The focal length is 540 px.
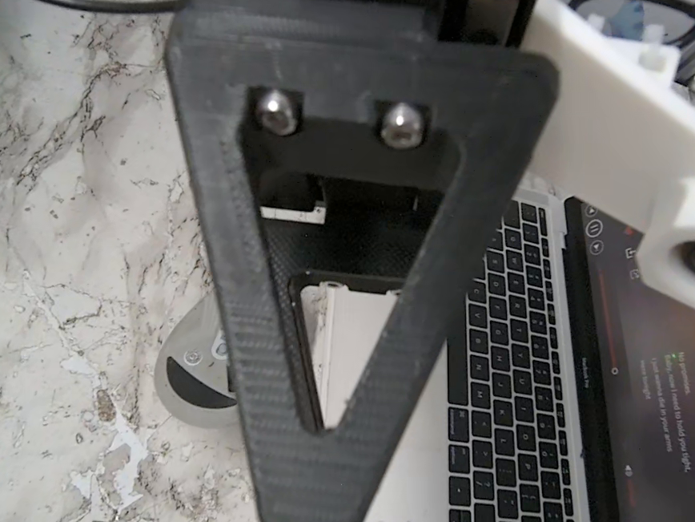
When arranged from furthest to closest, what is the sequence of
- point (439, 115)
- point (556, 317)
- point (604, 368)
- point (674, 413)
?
point (556, 317) → point (604, 368) → point (674, 413) → point (439, 115)

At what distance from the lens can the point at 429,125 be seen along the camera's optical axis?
9.1 cm

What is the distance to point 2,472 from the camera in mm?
283

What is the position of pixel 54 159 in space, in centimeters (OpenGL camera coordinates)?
(-19.0, 6.1, -35.3)

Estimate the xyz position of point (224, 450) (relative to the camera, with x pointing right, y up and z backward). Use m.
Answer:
(-0.073, -0.105, -0.322)

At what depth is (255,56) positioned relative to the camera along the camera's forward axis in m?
0.090

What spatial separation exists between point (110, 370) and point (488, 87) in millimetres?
293

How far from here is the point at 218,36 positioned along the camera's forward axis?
0.296 ft

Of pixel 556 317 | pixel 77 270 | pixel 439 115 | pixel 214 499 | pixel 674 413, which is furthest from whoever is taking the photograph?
pixel 556 317

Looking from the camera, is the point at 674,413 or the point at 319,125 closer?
the point at 319,125

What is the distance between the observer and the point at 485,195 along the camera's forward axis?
9.2 cm

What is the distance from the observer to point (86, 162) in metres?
0.360

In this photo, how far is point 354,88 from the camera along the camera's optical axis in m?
0.090

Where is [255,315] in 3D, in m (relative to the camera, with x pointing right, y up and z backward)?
(-0.016, -0.009, -0.094)

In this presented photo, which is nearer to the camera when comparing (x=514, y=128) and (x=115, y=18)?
(x=514, y=128)

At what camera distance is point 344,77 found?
90 millimetres

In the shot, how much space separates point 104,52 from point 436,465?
359 mm

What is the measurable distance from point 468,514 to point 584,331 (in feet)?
0.564

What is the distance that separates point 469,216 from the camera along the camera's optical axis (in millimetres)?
92

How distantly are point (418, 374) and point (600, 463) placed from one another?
0.364 meters

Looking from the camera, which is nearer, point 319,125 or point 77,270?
point 319,125

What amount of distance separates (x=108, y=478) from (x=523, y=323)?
0.305 metres
